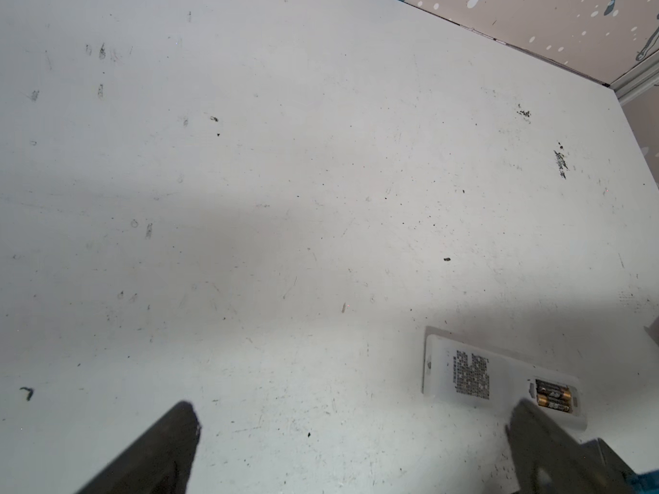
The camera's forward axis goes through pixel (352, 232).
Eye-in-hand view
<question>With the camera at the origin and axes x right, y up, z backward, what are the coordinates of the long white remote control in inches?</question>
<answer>[3.8, -4.5, -11.0]</answer>
